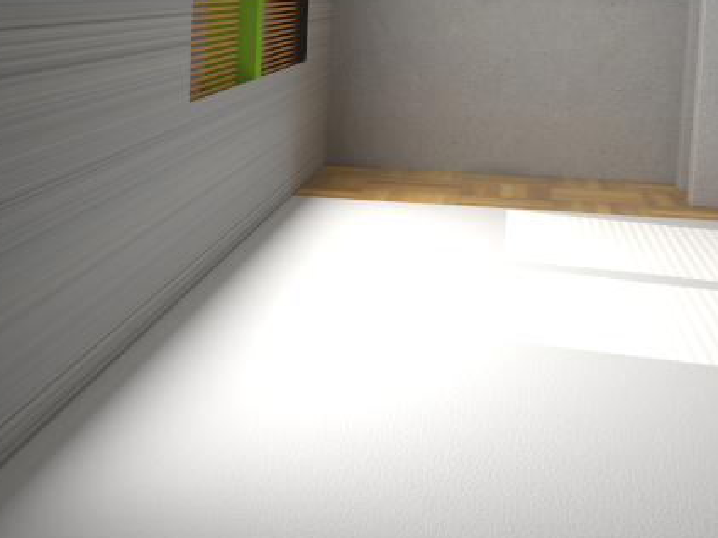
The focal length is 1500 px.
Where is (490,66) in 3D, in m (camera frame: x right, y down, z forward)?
(0.77, -1.19, 8.71)

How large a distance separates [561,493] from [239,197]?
2.99 meters

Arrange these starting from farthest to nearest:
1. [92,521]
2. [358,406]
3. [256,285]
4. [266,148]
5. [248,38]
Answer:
[266,148]
[248,38]
[256,285]
[358,406]
[92,521]

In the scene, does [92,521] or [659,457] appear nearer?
[92,521]

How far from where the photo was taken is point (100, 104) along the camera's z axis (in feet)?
12.9

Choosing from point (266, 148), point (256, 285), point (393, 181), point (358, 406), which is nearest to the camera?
point (358, 406)

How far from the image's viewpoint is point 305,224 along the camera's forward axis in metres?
6.73

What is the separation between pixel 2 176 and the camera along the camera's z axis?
3.22 m

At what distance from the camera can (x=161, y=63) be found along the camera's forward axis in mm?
4566

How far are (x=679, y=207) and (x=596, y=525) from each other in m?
4.84

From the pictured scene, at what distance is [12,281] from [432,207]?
4.21 metres

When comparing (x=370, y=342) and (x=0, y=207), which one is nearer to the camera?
(x=0, y=207)

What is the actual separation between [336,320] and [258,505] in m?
1.73

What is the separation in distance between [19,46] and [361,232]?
135 inches

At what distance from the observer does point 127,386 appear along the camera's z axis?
4.04m

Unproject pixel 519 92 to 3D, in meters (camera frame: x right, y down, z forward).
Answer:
(0.94, -1.04, 8.72)

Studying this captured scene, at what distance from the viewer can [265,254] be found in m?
5.97

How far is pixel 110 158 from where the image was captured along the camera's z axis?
4.07 meters

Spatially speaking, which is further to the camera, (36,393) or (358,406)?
(358,406)

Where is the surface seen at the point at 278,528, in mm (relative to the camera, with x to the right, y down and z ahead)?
(-159, 517, 3076)

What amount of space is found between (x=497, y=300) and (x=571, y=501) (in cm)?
205

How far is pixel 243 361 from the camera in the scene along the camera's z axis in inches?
171

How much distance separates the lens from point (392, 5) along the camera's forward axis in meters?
8.70
